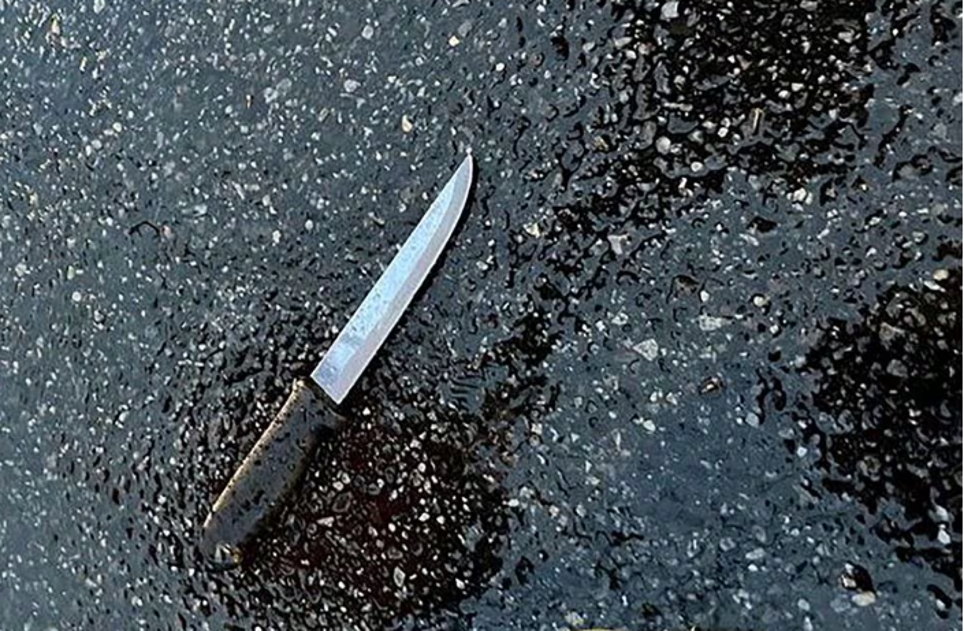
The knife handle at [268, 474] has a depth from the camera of 109.0 cm.
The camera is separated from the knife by 108.1 cm.
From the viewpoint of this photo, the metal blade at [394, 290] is 107.2 cm away.
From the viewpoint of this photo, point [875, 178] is 100.4 cm away.
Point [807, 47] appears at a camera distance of 102.0 cm.
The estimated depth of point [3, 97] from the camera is 118.7 cm.
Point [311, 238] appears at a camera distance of 110.4 cm.
